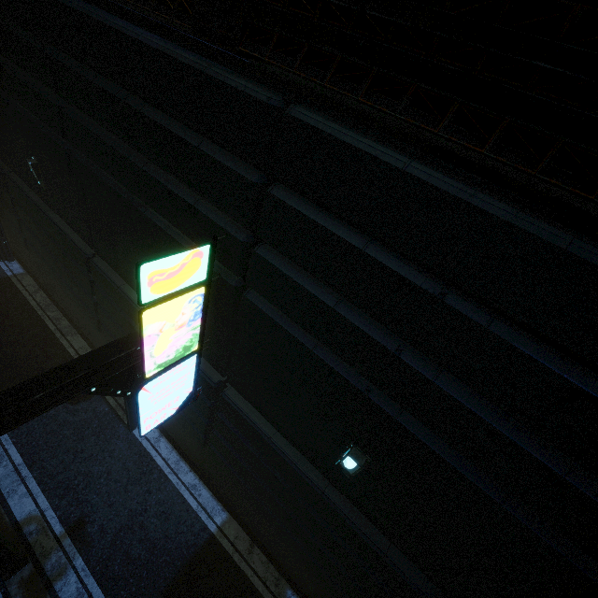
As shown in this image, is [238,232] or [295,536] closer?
[238,232]

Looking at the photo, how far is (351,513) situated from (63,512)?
29.8ft

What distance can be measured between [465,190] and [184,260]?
3.69 m

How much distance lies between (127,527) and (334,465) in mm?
7916

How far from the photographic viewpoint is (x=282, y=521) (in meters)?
7.74

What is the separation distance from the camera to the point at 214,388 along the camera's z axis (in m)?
7.28

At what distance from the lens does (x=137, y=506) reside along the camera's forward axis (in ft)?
31.9

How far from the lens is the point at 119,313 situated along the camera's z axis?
364 inches

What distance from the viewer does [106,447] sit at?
10688 millimetres

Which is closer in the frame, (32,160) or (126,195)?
(126,195)

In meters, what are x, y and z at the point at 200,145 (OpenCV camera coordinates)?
(-1.48, -2.31, 4.49)

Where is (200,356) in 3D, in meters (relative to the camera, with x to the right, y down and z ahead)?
(-2.15, 1.25, 6.51)

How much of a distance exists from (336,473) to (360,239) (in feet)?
15.5

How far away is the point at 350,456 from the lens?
509 centimetres

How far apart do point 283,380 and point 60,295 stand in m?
13.3

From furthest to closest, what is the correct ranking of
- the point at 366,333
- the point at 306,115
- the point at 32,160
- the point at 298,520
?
the point at 32,160, the point at 298,520, the point at 366,333, the point at 306,115

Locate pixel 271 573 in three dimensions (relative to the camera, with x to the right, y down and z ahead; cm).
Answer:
(-87, 866, 945)

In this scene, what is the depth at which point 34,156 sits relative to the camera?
920 cm

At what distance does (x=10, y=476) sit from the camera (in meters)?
9.38

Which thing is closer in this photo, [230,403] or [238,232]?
[238,232]

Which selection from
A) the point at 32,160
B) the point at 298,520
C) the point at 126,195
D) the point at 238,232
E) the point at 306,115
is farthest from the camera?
the point at 32,160

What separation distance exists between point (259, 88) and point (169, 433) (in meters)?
11.9

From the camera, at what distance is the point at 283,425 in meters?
6.38
